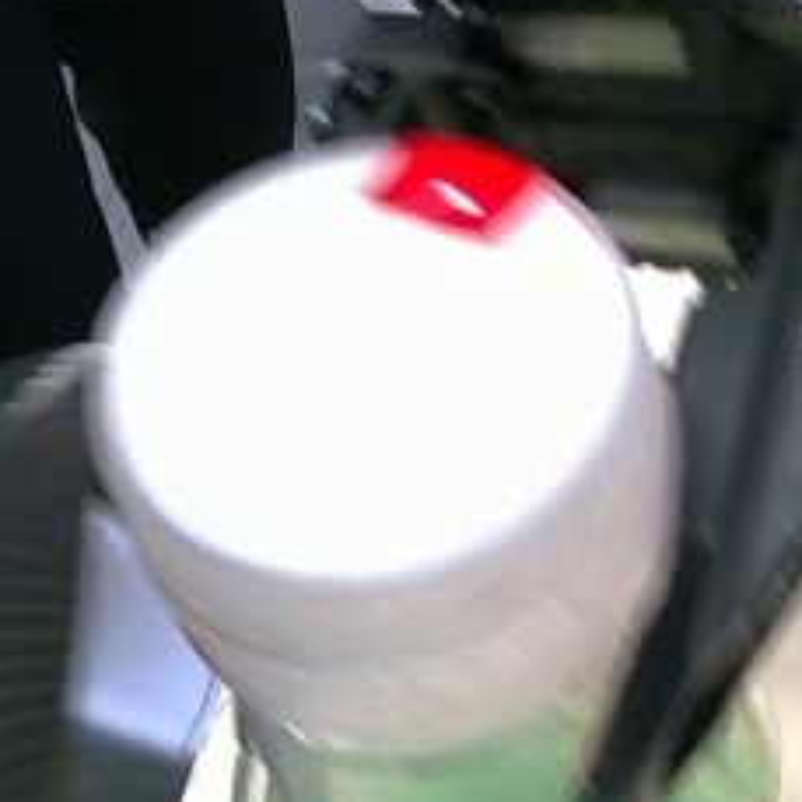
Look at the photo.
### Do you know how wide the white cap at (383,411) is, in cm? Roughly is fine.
about 3 centimetres

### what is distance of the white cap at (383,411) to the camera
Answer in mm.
about 86 millimetres

